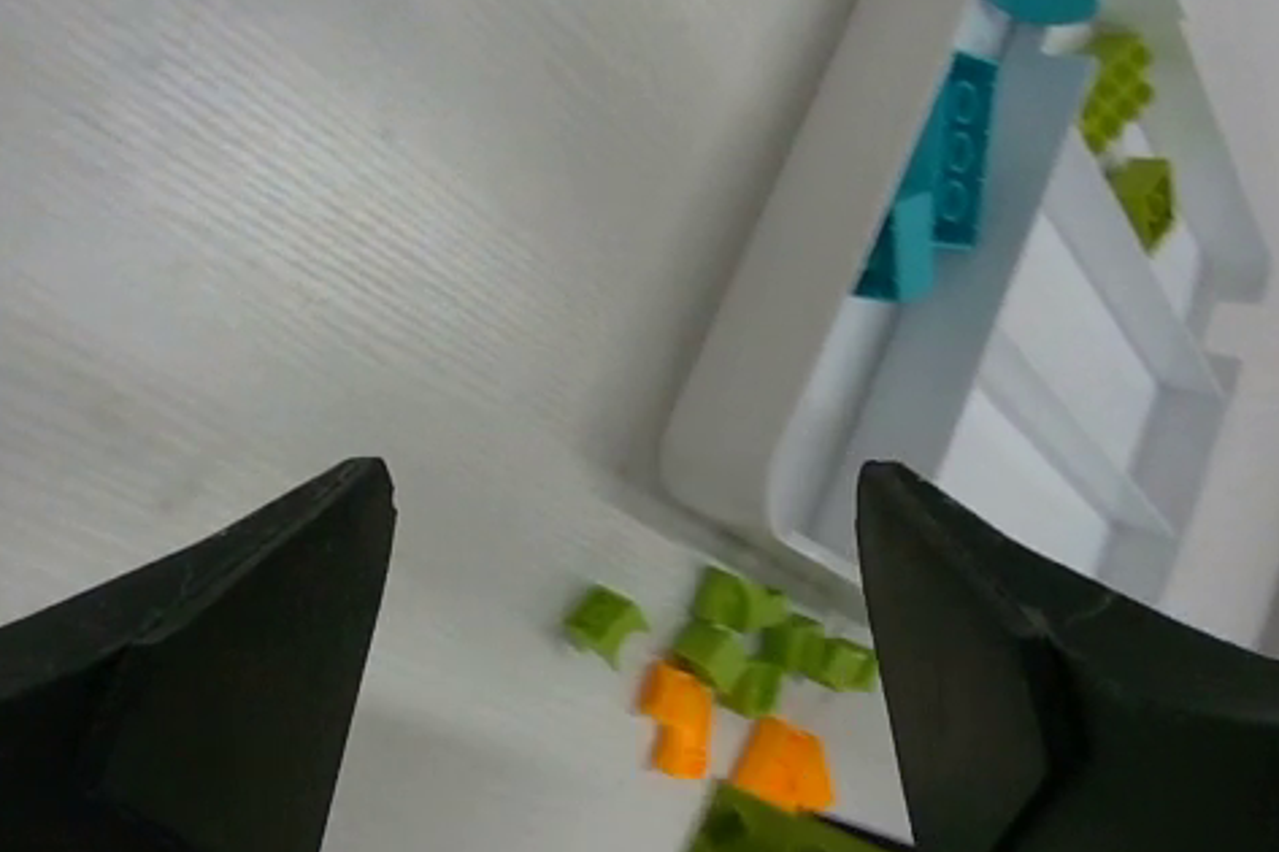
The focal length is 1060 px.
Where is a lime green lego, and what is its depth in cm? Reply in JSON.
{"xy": [604, 618], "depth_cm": 28.9}
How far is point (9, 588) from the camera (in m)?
0.193
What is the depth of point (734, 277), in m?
0.313
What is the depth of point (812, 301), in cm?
28.9
